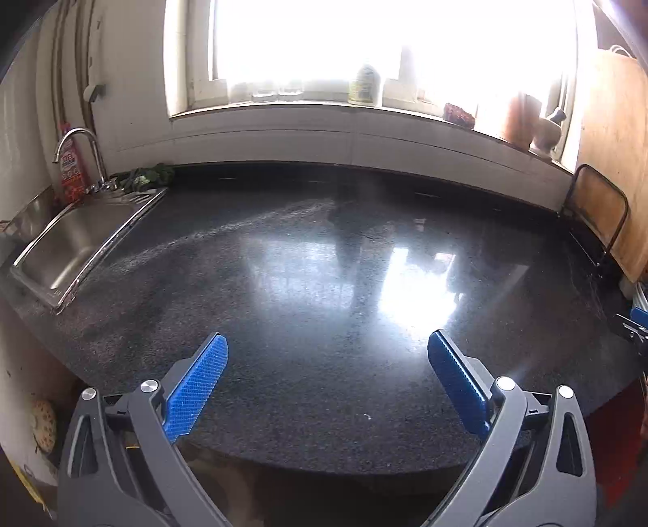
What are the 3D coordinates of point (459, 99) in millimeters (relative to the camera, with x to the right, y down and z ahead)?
(306, -372, 414)

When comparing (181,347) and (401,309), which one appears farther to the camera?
(401,309)

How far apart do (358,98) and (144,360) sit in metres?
0.57

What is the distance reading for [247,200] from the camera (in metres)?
0.45

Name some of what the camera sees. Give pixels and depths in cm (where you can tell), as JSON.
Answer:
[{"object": "steel sink", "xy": [68, 248]}, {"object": "tap", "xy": [99, 158]}, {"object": "dark speckled countertop", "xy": [324, 263], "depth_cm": 32.2}]

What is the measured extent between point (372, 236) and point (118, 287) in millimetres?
394

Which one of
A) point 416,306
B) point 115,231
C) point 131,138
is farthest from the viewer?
point 131,138

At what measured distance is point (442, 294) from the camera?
0.946 ft

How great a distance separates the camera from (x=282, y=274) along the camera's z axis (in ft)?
1.00

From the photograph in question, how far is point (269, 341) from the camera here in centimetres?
23.3

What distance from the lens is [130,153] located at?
0.50 meters

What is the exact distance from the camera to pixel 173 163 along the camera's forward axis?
1.708 ft

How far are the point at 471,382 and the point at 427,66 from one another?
0.62m

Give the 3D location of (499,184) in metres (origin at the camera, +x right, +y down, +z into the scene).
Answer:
(0.422, -0.189, 0.470)

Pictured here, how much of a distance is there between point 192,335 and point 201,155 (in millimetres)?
465

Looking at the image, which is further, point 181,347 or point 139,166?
point 139,166

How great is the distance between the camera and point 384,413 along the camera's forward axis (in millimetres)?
182

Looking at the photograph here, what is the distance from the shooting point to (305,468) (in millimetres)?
144
